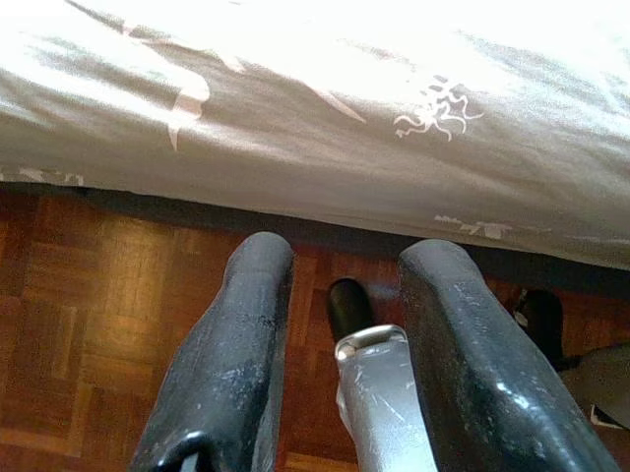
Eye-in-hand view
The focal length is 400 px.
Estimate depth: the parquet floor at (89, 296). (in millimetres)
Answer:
707
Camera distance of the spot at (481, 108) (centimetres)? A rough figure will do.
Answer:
24
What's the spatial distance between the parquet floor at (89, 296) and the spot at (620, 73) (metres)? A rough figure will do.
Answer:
0.78
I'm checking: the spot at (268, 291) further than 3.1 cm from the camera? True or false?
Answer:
True
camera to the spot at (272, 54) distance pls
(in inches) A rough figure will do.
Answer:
10
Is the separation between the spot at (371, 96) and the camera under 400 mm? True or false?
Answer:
True
